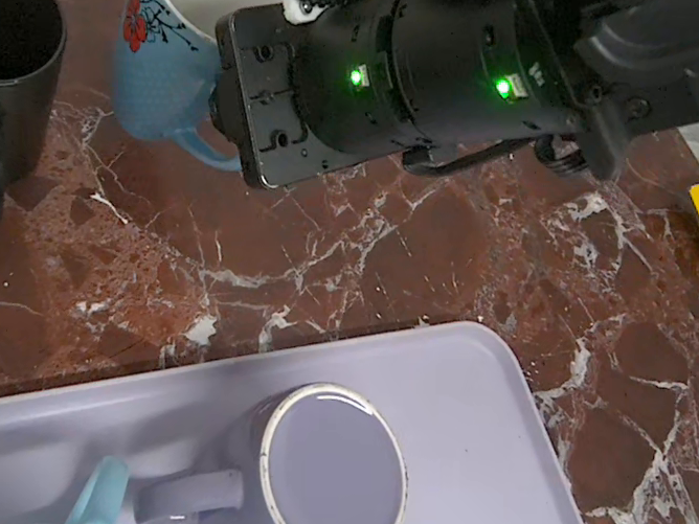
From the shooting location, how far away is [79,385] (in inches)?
13.99

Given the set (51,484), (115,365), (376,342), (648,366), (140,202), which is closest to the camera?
(51,484)

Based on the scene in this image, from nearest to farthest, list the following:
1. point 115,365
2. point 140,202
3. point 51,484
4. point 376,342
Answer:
1. point 51,484
2. point 115,365
3. point 140,202
4. point 376,342

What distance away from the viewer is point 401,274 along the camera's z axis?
1.665 ft

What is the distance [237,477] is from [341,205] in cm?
23.5

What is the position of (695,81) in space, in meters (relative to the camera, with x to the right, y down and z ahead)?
(0.077, -0.039, 0.167)

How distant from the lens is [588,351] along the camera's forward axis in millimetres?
559

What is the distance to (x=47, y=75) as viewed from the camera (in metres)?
0.33

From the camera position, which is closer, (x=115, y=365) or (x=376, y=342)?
(x=115, y=365)

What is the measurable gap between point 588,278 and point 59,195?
1.349ft

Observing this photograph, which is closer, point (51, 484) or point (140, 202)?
point (51, 484)

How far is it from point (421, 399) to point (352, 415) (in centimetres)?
13.7

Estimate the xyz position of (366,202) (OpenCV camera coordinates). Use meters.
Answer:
(0.009, -0.043, 0.519)

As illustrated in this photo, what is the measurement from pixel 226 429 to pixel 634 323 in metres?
0.36

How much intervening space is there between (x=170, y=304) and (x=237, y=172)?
0.11 metres

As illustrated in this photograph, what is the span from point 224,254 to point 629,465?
12.34 inches

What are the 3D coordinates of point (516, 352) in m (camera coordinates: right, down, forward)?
(0.113, 0.057, 0.526)

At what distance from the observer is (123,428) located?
37.1cm

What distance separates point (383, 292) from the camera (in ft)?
1.62

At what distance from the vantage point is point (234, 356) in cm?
42.1

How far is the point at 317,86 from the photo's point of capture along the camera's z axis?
25.7 centimetres

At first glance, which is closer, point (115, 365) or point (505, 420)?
point (115, 365)

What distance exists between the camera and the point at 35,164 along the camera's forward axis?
401 mm
